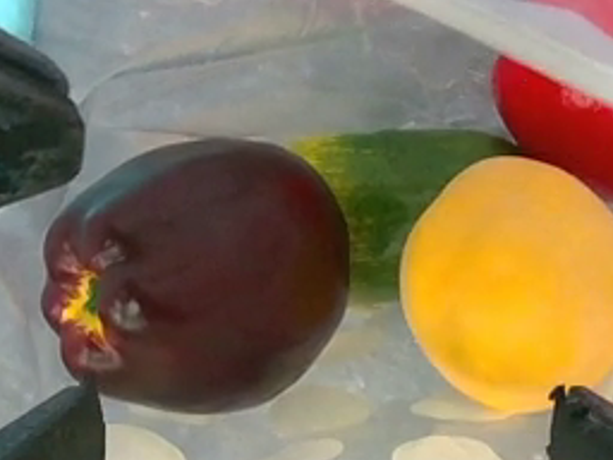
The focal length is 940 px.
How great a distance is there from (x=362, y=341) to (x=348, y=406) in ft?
0.083

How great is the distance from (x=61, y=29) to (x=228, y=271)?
0.231 metres

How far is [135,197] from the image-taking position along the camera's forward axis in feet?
0.747

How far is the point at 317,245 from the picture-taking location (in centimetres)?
24.1

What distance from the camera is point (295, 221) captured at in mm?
237

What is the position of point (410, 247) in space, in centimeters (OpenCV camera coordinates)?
(2.7, 0.5, 23.8)

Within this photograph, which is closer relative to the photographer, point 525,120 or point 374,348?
point 525,120

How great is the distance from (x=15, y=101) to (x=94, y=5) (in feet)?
1.026

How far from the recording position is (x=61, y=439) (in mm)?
125

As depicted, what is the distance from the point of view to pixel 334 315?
0.249 m

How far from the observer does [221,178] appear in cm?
23.3

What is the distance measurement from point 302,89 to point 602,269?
0.172 metres

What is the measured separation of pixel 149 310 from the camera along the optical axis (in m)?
0.219

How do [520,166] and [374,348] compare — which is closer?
[520,166]

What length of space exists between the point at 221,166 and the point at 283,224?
0.070ft

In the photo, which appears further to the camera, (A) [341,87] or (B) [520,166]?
(A) [341,87]

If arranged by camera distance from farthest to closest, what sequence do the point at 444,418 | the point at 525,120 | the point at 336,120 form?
1. the point at 336,120
2. the point at 444,418
3. the point at 525,120

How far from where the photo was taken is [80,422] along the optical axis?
13.4 centimetres

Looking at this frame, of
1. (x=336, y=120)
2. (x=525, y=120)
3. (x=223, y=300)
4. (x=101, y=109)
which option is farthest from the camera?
(x=101, y=109)

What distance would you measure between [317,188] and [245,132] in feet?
0.428

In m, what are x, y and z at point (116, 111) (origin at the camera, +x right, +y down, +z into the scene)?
(-0.080, -0.049, 0.400)

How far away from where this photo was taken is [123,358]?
0.729 feet

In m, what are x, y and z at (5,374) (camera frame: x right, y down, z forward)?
(-0.132, 0.064, 0.410)
